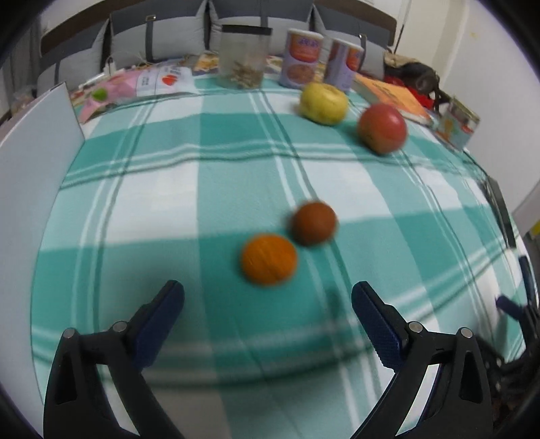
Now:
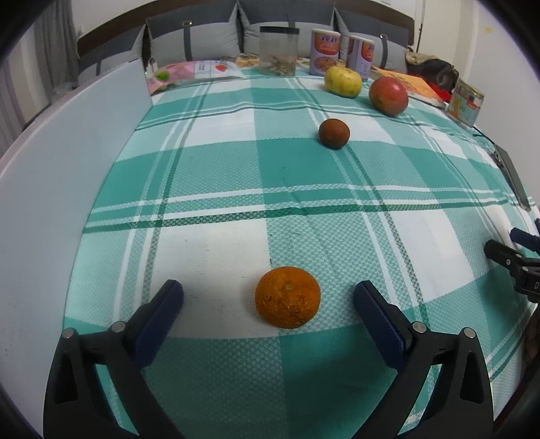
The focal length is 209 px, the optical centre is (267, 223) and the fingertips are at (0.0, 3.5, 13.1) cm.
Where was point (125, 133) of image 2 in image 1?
[49, 194]
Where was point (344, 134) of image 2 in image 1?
[328, 228]
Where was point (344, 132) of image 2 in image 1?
[329, 226]
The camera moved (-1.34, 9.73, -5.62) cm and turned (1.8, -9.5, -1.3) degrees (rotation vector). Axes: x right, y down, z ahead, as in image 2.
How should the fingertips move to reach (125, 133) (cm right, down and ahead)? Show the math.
In image 1: (49, 194)
Lens distortion: too large to triangulate
Depth by eye: about 21.4 cm
Right of the camera: about -19.0 cm
Down from the camera: about -12.0 cm
Offset = (right, down, depth) - fingertips = (-19.0, -12.0, 21.4) - (0.0, 3.5, 13.1) = (-19.0, -15.5, 8.3) cm
Between the fingers? no
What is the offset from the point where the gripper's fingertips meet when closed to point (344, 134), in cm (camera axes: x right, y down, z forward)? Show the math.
In image 1: (328, 228)
Lens distortion: too large to triangulate
Depth by eye: about 18.0 cm
Right of the camera: about 7.5 cm
Down from the camera: about -8.6 cm
Offset = (right, down, depth) - fingertips = (7.5, -8.6, 18.0) - (0.0, 3.5, 13.1) = (7.5, -12.1, 4.9) cm
Between the fingers? no
